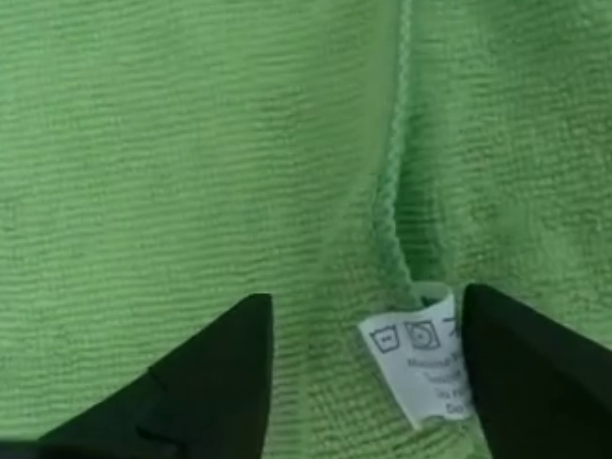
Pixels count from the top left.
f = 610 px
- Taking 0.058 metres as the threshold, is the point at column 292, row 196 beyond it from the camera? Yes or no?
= yes
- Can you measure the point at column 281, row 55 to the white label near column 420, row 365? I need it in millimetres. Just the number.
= 69
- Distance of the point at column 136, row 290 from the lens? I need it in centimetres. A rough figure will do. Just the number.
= 14
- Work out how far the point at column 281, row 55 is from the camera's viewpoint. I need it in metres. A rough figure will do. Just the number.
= 0.13
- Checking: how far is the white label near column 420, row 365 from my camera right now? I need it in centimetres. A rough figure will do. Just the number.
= 11
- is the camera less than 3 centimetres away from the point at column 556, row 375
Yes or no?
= no
